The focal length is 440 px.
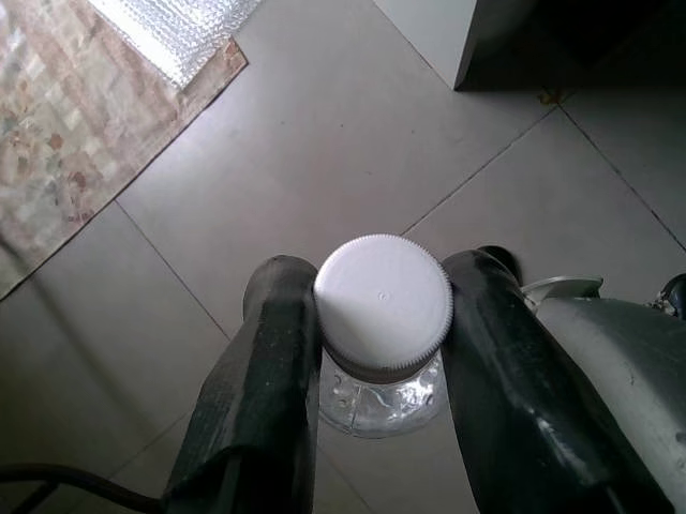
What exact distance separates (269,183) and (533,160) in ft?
1.23

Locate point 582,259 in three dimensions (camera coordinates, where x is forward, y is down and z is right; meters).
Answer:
(0.597, 0.006, 0.325)

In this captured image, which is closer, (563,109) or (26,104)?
(563,109)

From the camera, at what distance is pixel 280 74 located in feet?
2.06

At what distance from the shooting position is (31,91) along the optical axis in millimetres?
703

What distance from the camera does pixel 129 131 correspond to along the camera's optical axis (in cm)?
67.7

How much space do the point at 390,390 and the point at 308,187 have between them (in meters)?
0.57

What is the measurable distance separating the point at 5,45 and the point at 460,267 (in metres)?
0.91

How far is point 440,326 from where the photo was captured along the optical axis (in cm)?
8.1

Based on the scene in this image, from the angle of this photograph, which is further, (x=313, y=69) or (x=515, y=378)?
(x=313, y=69)

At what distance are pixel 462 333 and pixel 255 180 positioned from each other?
2.010 feet

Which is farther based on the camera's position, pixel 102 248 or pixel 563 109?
pixel 102 248

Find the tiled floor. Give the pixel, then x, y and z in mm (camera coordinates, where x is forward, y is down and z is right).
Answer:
(322, 139), at (633, -168, -36)

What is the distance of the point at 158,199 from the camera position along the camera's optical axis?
684 mm

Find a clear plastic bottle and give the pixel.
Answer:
(382, 392)

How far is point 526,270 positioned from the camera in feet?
2.00

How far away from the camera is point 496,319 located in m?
0.07

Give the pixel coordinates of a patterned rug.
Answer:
[76,139]

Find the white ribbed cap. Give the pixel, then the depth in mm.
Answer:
(384,303), 81 mm

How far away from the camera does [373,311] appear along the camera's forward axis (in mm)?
80

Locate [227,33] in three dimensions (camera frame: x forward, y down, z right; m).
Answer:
(0.629, -0.322, -0.173)
